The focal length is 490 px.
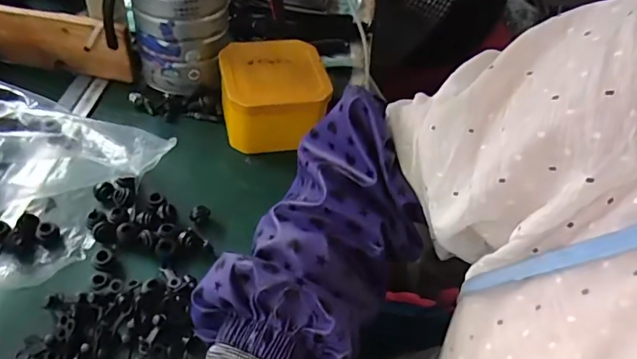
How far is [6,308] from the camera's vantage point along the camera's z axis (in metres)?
0.338

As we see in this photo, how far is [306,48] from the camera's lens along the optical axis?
0.515 metres

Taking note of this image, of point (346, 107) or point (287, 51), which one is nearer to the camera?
point (346, 107)

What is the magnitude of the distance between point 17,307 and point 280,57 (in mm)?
326

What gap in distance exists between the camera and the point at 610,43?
21.5 cm

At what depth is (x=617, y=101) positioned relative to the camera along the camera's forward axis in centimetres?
20.4

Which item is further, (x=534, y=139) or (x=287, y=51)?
(x=287, y=51)

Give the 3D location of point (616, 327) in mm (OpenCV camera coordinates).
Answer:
(114, 57, 198)

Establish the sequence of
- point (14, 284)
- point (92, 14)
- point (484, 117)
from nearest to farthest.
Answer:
point (484, 117) → point (14, 284) → point (92, 14)

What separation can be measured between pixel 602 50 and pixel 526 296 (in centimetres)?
11.0

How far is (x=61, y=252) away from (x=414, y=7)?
80.7 cm

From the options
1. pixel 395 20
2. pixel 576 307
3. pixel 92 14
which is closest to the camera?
pixel 576 307

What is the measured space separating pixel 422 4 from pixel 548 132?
0.819 m

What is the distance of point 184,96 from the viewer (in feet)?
1.750

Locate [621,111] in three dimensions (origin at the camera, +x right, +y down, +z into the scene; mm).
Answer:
(116, -26, 203)

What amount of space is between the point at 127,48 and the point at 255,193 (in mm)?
214

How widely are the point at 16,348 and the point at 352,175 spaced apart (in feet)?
0.873

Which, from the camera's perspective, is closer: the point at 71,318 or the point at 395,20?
the point at 71,318

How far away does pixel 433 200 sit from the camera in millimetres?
285

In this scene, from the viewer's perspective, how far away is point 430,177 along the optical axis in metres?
0.287

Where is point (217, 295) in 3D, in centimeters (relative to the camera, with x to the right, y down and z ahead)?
(-5.9, 6.8, 27.8)

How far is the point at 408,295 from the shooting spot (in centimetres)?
64.3

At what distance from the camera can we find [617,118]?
204mm
